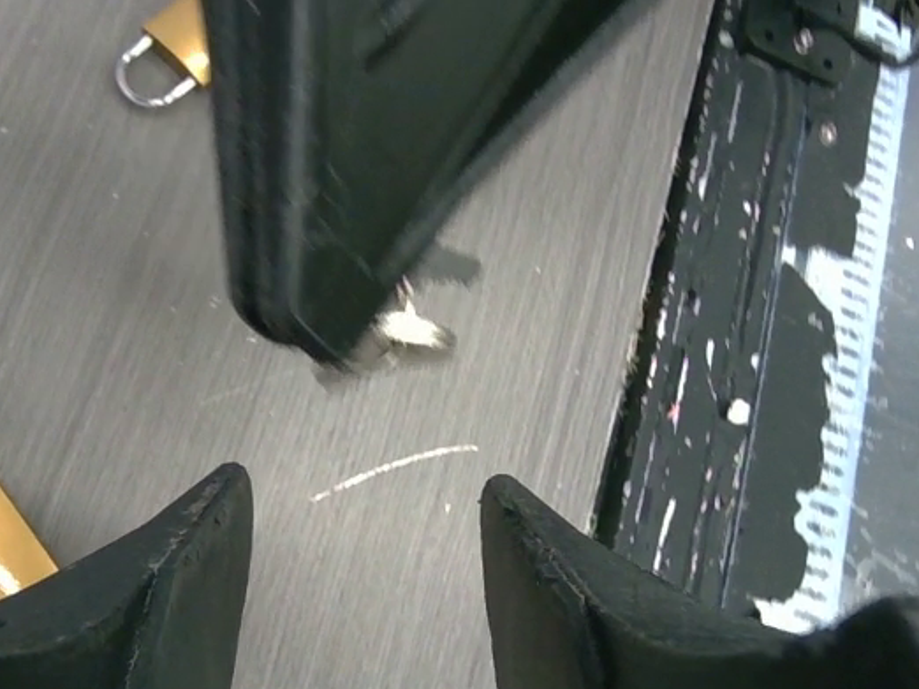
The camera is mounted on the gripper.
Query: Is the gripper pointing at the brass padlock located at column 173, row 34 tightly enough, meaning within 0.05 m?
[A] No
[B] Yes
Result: A
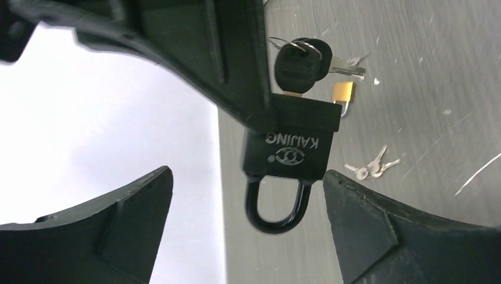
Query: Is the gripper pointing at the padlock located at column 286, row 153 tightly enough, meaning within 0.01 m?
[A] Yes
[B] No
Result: B
